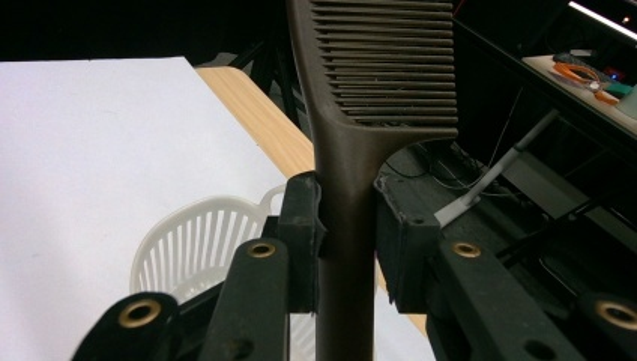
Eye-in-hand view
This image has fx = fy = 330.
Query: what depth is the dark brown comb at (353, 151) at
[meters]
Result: Around 0.092 m.
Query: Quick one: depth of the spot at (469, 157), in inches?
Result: Close to 70.0 in.
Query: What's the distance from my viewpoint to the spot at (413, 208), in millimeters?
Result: It's about 80 mm away.
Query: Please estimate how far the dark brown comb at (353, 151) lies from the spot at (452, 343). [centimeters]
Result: Just about 5.2 cm.
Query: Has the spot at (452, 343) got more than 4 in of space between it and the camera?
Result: No
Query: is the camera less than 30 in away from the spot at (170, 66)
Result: Yes
